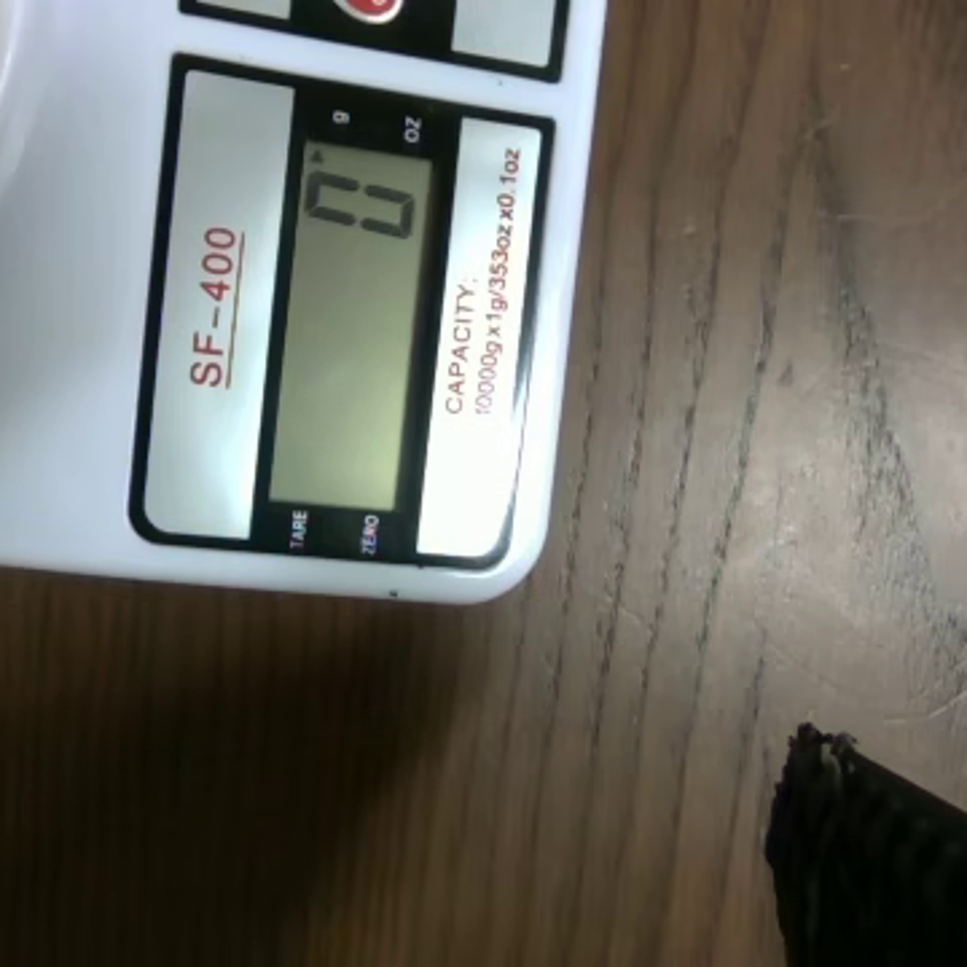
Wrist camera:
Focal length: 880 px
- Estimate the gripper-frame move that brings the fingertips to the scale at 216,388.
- Left by 2.2cm; up by 3.0cm; forward by 4.8cm
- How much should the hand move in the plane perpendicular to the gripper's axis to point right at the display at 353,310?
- Left by 0.2cm; up by 3.9cm
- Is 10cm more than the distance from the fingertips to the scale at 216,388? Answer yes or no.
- Yes
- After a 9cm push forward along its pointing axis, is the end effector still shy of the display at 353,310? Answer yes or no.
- No
